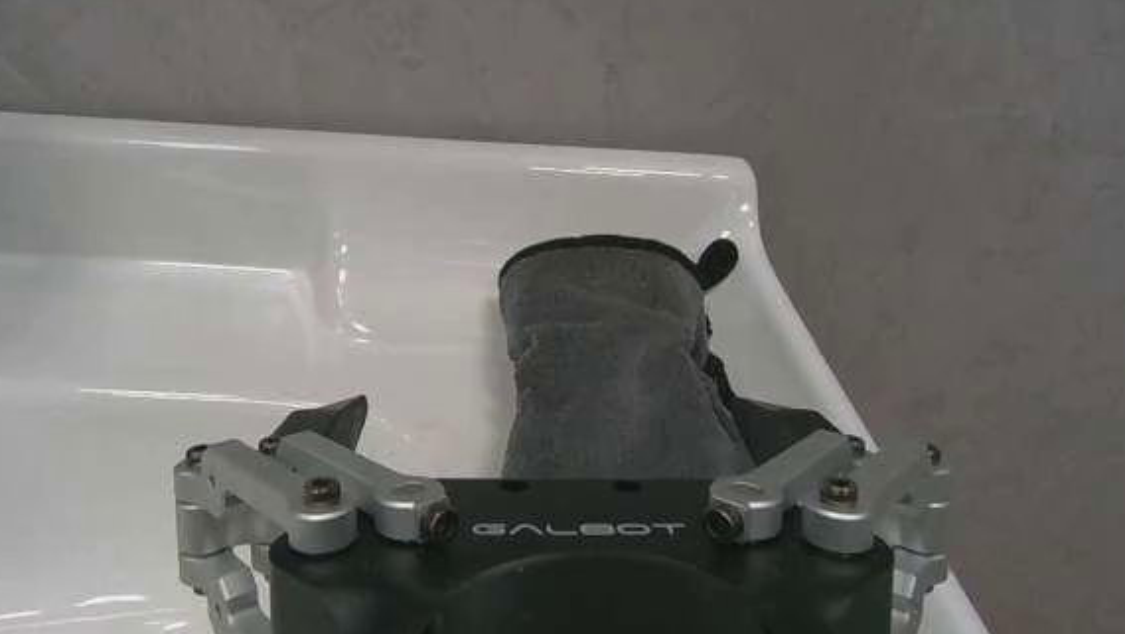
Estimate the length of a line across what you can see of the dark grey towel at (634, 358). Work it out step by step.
Actual size ≈ 8.6 cm
Endpoints: (510, 360), (718, 357)
Apparent size = sqrt((718 - 510)^2 + (360 - 357)^2) = 208 px
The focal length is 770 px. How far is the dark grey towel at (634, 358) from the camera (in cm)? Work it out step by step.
Depth = focal length * actual size / apparent size = 770 * 8.6 / 208 = 31.8 cm
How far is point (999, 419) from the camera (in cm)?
55.6
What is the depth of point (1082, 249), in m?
0.481
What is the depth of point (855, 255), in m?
0.471
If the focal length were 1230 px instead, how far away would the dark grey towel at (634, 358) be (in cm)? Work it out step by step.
Depth = focal length * actual size / apparent size = 1230 * 8.6 / 208 = 50.9 cm
